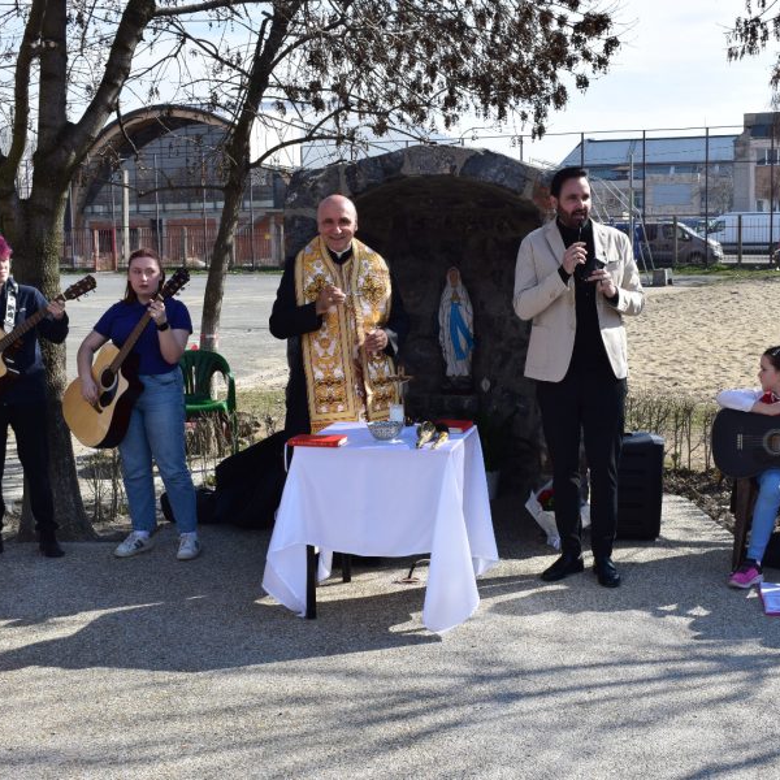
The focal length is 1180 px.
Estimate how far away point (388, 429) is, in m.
5.430
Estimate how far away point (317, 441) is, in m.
5.383
